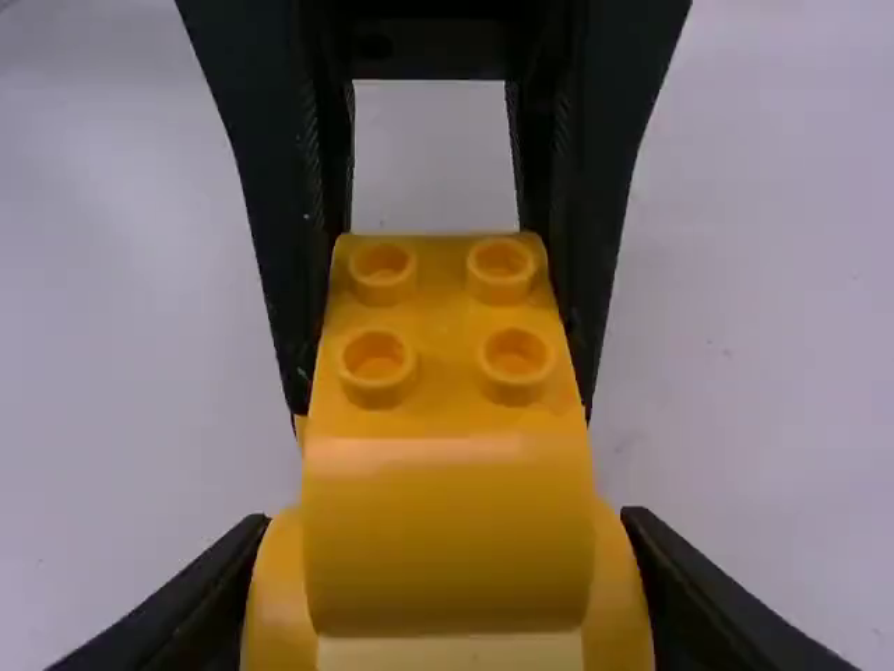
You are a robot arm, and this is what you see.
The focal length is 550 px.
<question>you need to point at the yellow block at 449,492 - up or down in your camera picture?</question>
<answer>up</answer>
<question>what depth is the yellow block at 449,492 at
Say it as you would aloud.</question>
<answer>six centimetres</answer>
